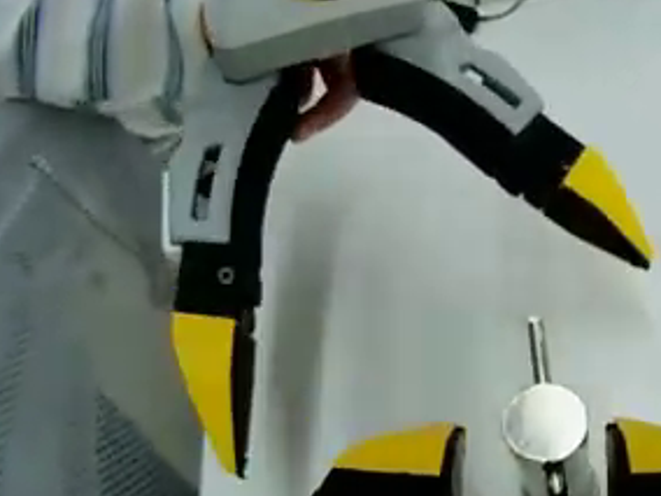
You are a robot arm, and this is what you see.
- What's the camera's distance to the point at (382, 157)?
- Roughly 0.305 m from the viewpoint.
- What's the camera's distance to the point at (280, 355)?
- Roughly 0.224 m from the viewpoint.
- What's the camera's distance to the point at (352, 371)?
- Roughly 0.202 m from the viewpoint.
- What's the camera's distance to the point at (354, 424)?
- Roughly 0.185 m from the viewpoint.
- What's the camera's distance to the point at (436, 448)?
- Roughly 0.099 m from the viewpoint.
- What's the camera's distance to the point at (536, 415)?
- Roughly 0.096 m from the viewpoint.
